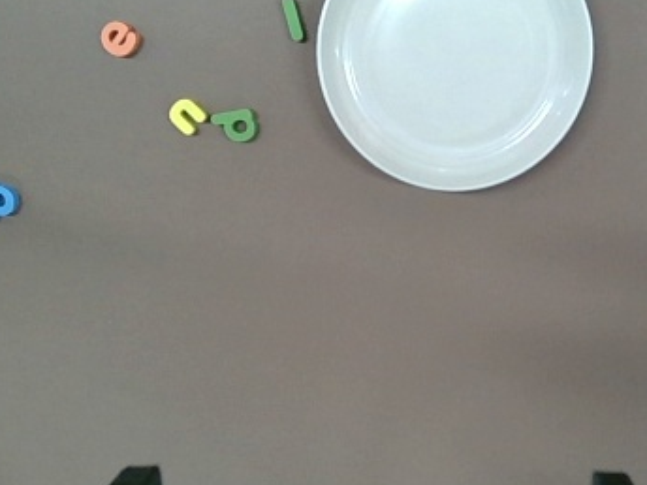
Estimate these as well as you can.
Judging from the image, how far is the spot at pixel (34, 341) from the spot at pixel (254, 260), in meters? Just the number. 0.207
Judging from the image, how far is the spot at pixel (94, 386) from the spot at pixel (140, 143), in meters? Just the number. 0.217
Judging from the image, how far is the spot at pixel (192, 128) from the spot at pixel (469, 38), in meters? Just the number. 0.223
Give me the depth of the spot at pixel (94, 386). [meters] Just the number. 0.660
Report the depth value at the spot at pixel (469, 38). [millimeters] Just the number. 524
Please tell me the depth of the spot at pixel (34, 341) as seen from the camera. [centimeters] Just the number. 65.8
